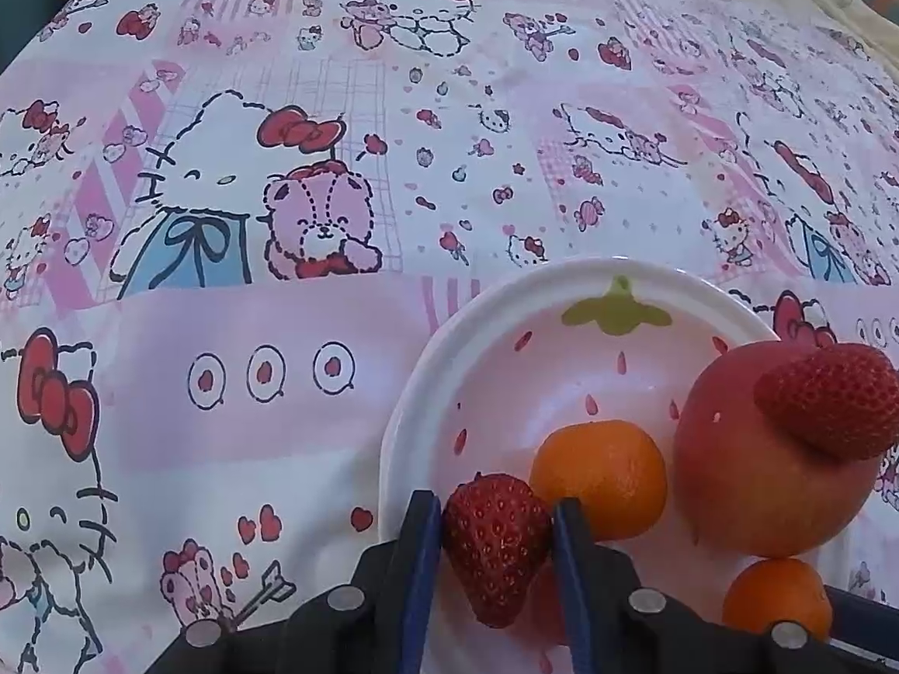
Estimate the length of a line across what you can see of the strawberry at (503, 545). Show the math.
Physical size ≈ 3.3 cm
Edge pixels: (473, 480), (526, 595)
Size in pixels = sqrt((526 - 473)^2 + (595 - 480)^2) = 127 px
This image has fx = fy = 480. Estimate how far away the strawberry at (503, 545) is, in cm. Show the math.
Depth = focal length * physical size / size in pixels = 480 * 3.3 / 127 = 12.5 cm
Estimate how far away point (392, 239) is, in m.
0.169
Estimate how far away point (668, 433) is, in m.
0.185
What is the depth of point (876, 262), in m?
0.244
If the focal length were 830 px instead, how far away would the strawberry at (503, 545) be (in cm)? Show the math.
Depth = focal length * physical size / size in pixels = 830 * 3.3 / 127 = 21.6 cm
